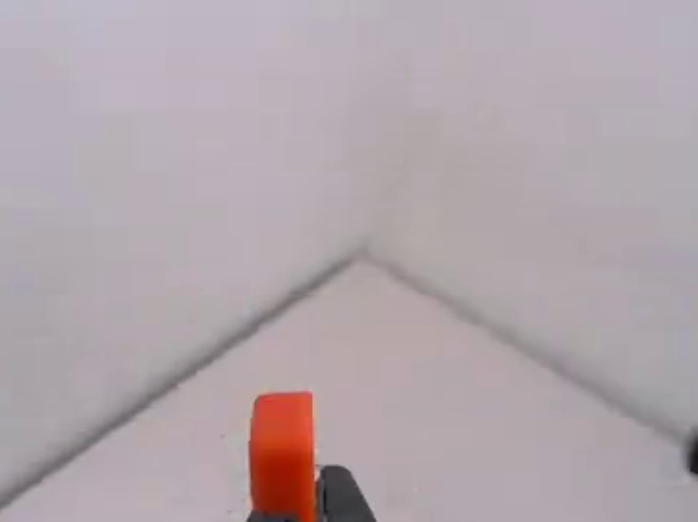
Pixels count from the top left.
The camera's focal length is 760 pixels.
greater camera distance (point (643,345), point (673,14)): Point (643,345).
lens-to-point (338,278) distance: 1017 mm.
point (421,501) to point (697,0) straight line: 573 mm.
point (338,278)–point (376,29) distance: 357 mm.
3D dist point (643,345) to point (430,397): 273 mm.
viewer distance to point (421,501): 737 mm.
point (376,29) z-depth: 780 mm.
